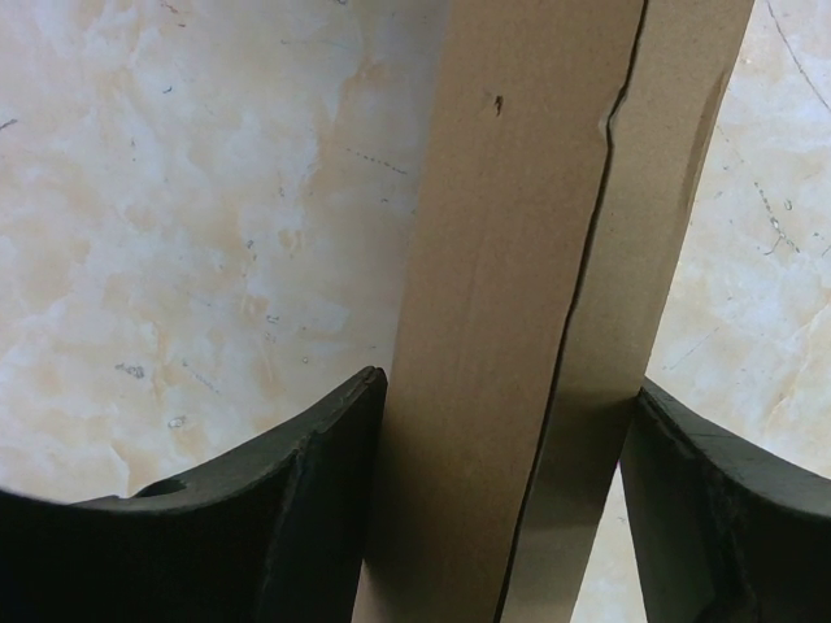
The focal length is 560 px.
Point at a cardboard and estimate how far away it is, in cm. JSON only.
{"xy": [549, 223], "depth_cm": 9.8}
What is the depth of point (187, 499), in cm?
6.7
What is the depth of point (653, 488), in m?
0.111
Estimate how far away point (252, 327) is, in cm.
20.7
